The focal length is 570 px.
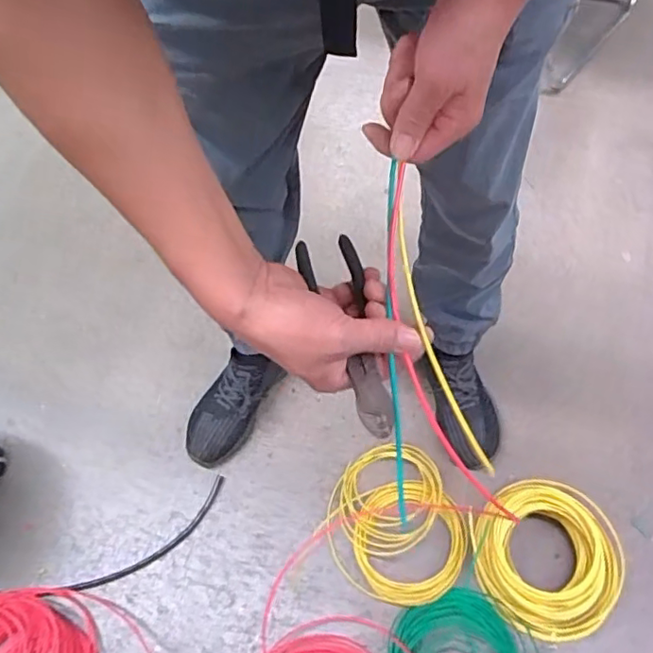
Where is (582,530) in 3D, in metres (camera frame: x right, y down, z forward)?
(0.387, 0.305, 0.861)

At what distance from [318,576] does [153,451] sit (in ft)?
1.184

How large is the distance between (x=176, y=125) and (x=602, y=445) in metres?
0.898

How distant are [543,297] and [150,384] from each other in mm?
788

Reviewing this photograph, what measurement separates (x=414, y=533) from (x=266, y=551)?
0.782 ft

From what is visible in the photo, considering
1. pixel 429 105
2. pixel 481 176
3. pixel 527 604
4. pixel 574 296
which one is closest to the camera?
pixel 429 105

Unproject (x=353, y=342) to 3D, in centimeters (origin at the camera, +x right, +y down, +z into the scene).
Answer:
(2.0, 1.0, 40.2)

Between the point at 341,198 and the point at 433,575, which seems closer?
the point at 433,575

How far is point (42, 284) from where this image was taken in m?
1.271

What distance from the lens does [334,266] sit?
125.8cm

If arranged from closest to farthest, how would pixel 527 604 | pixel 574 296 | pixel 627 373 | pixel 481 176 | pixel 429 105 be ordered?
pixel 429 105 < pixel 481 176 < pixel 527 604 < pixel 627 373 < pixel 574 296

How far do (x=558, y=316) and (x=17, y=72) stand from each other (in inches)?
40.48

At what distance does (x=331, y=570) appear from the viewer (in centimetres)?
92.8

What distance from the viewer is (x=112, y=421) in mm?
1078

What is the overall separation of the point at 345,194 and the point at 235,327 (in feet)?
3.309

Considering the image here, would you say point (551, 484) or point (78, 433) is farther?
point (78, 433)

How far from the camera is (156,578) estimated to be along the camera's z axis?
3.104ft

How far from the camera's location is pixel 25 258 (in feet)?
4.281

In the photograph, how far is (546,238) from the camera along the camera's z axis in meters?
1.201

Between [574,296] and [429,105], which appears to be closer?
[429,105]

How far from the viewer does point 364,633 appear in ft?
2.951

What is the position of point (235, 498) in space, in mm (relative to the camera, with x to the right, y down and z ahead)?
(-149, 286, 999)

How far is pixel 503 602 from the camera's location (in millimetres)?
842
